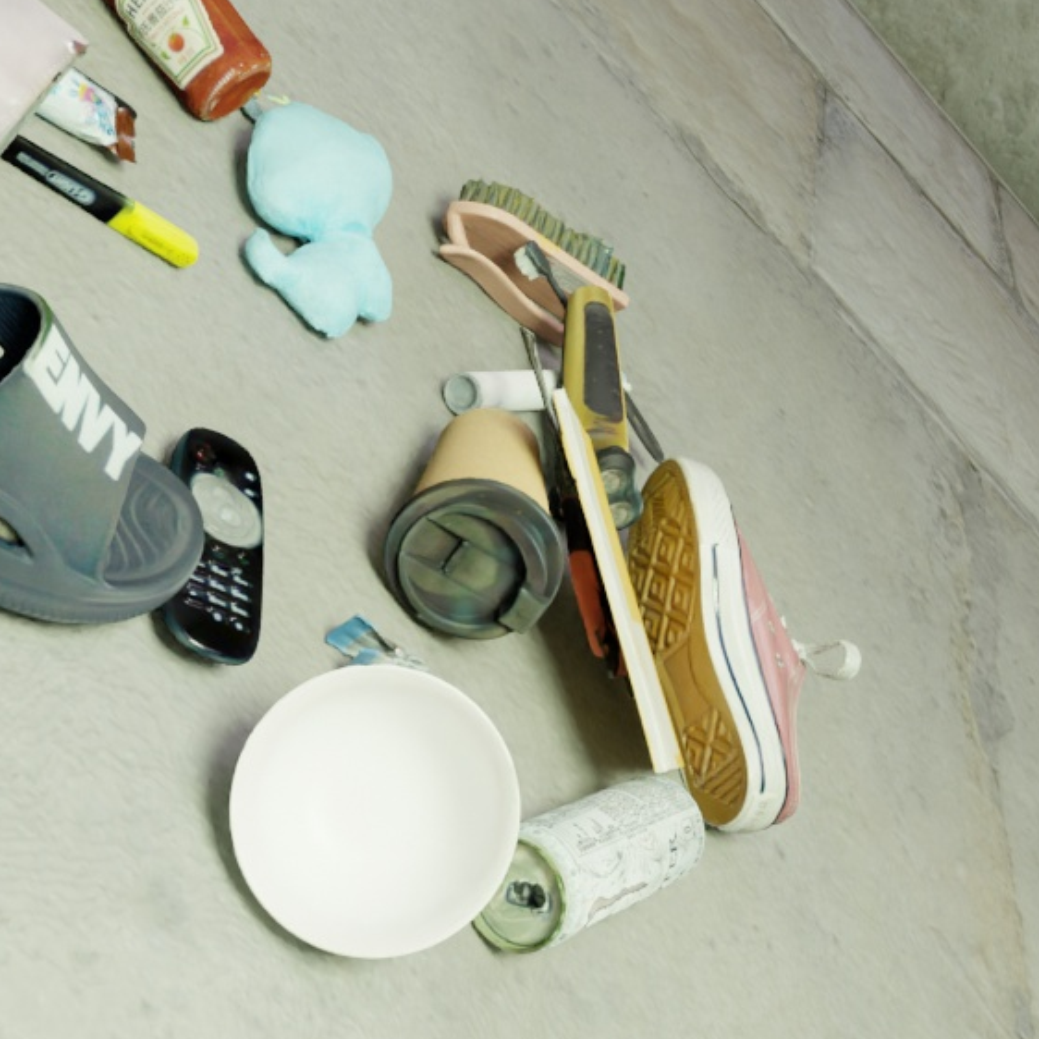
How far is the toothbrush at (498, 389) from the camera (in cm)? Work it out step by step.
Edge pixels: (441, 395), (542, 393)
True size parallel to the image plane ≈ 6.7 cm
Apparent size = √((542 − 441)² + (395 − 393)²) = 101 px
Focal length ≈ 1700 px
Depth = focal length × true size ÷ apparent size = 1700 × 6.7 ÷ 101 = 112.8 cm
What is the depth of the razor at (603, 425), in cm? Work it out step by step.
Edge pixels: (584, 286), (624, 542)
True size parallel to the image plane ≈ 16.6 cm
Apparent size = √((624 − 584)² + (542 − 286)²) = 259 px
Depth = focal length × true size ÷ apparent size = 1700 × 16.6 ÷ 259 = 109.0 cm
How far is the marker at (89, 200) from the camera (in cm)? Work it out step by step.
Edge pixels: (10, 143), (196, 261)
True size parallel to the image plane ≈ 11.2 cm
Apparent size = √((196 − 10)² + (261 − 143)²) = 220 px
Depth = focal length × true size ÷ apparent size = 1700 × 11.2 ÷ 220 = 86.5 cm
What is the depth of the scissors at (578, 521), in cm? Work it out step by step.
Edge pixels: (536, 336), (603, 663)
True size parallel to the image plane ≈ 19.1 cm
Apparent size = √((603 − 536)² + (663 − 336)²) = 334 px
Depth = focal length × true size ÷ apparent size = 1700 × 19.1 ÷ 334 = 97.2 cm
